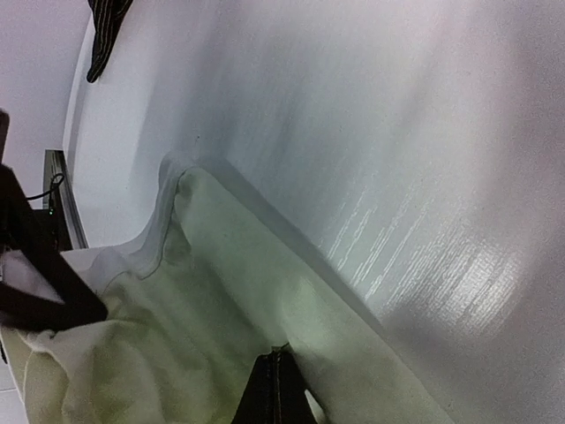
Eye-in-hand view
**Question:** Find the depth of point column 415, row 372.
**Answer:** 6.4 cm

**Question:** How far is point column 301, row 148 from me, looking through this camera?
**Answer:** 8.8 cm

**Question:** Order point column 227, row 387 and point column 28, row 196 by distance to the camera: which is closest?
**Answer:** point column 227, row 387

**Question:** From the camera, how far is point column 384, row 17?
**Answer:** 6.6 cm

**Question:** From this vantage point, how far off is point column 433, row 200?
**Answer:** 6.2 cm

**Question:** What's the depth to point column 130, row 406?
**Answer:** 7.5 cm

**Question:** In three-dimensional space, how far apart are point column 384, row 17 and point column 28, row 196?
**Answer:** 70.2 cm

